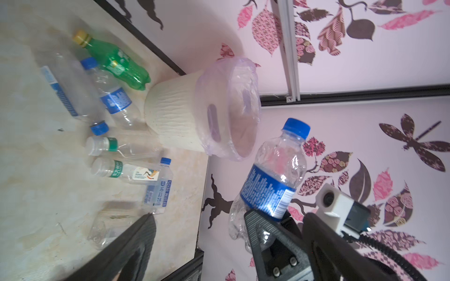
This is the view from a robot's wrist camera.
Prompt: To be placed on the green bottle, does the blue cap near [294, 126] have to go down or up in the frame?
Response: up

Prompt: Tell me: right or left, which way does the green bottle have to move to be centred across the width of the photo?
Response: right

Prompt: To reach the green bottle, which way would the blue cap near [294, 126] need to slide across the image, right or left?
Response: left

